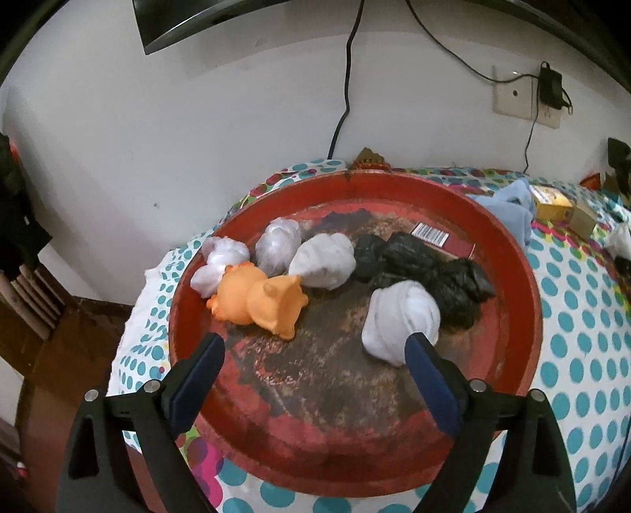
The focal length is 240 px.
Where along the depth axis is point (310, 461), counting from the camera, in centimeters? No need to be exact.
About 12 cm
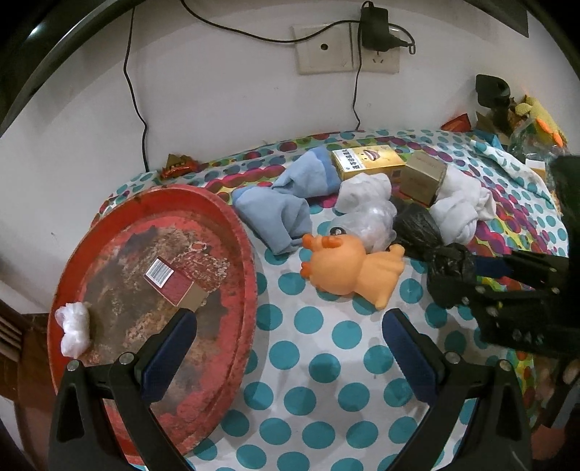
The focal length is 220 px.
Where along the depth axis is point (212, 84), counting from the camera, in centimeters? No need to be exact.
About 25 cm
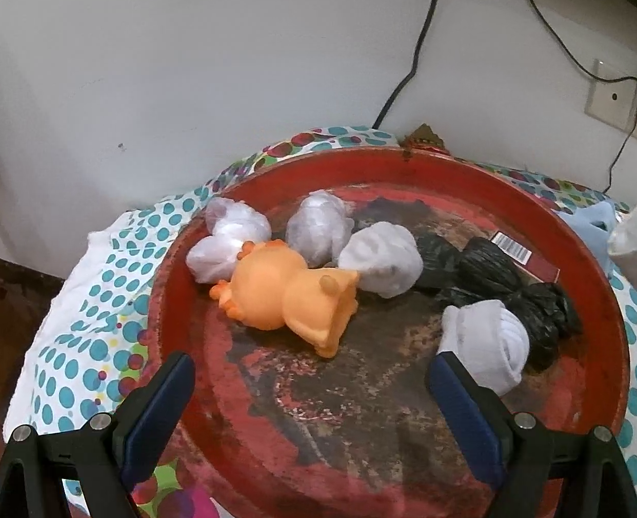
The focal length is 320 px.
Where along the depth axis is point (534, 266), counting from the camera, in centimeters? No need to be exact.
About 19 cm
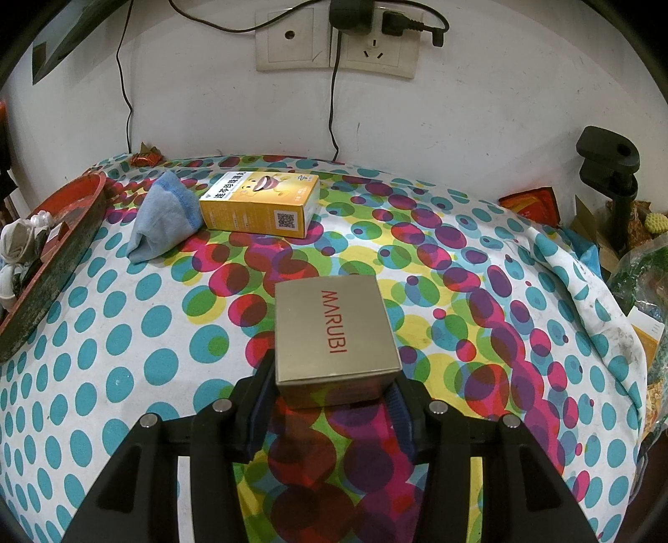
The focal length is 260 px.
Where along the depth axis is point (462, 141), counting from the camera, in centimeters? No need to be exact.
About 21 cm
